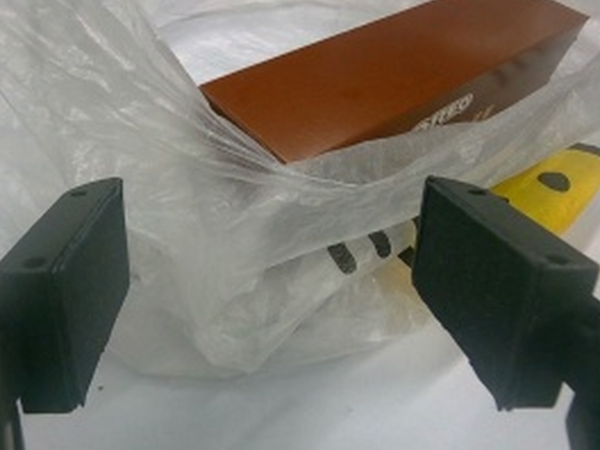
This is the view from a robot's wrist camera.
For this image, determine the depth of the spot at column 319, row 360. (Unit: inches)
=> About 6.5 inches
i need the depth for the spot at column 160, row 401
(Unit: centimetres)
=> About 14.8 centimetres
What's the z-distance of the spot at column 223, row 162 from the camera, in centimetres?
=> About 11.4 centimetres
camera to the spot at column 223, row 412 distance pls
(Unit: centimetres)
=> About 15.0 centimetres
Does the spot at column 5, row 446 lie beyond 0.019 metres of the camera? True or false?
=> True
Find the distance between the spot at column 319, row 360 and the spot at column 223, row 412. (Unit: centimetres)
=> About 3.6 centimetres
